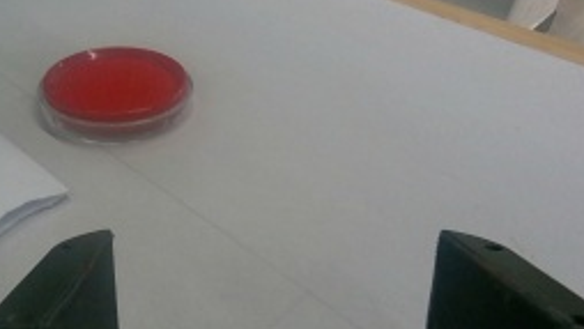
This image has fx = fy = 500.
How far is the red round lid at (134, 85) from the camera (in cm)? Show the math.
Real size ≈ 7.5 cm
Edge pixels: (42, 85), (189, 85)
Size in the image = 189 - 42 = 147 px
Distance = focal length * real size / size in the image = 500 * 7.5 / 147 = 25.5 cm
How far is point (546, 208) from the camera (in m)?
0.229
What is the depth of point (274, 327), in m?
0.173
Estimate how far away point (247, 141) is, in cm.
25.3
